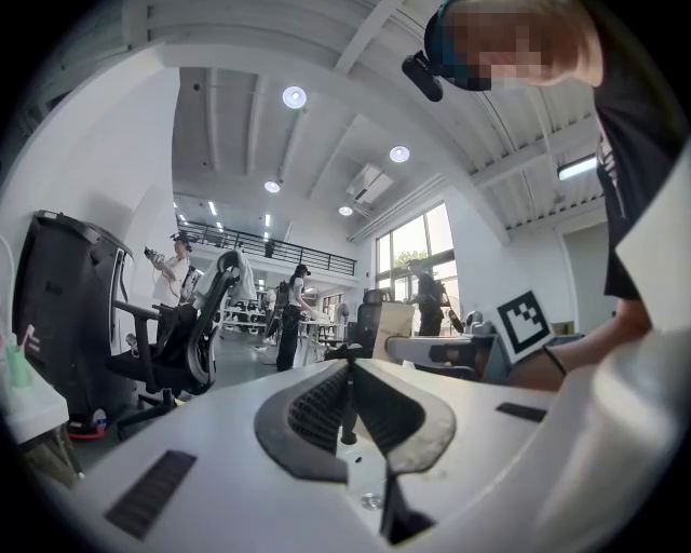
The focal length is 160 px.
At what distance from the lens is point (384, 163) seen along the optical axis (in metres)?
4.537

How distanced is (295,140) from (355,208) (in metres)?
3.042

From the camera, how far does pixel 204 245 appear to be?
429.1cm

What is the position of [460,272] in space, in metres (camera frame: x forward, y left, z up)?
(3.268, -2.562, 0.103)

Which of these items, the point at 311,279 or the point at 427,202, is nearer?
the point at 427,202

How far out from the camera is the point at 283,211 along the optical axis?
594.8 cm

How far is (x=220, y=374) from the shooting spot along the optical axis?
1.559 meters

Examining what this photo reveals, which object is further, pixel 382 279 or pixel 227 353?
pixel 382 279

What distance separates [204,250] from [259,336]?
3.356 meters

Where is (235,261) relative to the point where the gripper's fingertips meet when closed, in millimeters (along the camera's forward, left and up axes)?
(777, 694, 148)

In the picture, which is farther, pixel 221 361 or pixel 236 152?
pixel 236 152

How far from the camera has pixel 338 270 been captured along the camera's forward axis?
652.4cm

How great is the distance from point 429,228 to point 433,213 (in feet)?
1.610

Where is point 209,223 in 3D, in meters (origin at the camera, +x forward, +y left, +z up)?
(5.367, 5.665, 2.240)

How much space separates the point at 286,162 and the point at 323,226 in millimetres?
2837

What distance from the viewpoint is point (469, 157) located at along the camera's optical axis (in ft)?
4.407

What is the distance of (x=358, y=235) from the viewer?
662.7 cm

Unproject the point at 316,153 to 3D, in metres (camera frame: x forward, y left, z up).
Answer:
(4.486, 0.988, 3.992)

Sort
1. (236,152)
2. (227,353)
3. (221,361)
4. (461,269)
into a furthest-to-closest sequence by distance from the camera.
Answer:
(236,152), (461,269), (227,353), (221,361)

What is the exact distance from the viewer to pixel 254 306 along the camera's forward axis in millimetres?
5117

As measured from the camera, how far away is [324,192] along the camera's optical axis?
5880 millimetres

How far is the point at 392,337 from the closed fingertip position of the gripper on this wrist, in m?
0.109

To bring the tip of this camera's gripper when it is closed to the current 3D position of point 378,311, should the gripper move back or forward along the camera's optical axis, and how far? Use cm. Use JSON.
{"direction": "forward", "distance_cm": 140.3}

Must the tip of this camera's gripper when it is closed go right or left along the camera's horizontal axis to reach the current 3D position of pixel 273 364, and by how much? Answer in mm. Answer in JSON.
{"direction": "left", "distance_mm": 1160}

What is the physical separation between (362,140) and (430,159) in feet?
12.811

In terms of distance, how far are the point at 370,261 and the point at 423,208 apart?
263.2 centimetres

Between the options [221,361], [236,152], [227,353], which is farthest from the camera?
[236,152]
